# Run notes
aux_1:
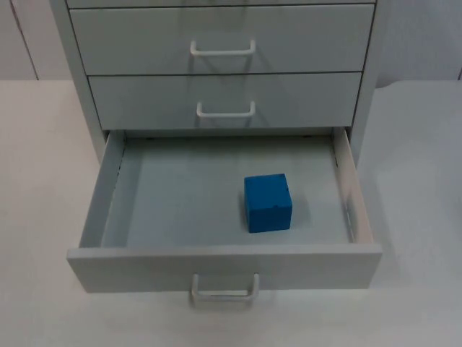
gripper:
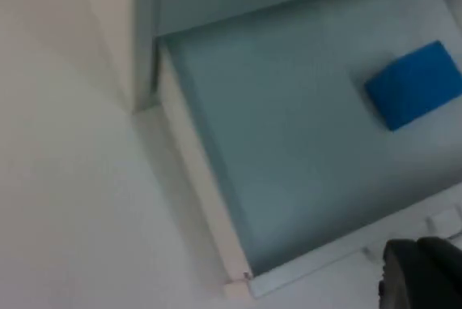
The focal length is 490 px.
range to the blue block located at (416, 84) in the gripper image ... 0.415 metres
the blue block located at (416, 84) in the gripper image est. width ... 0.051 metres
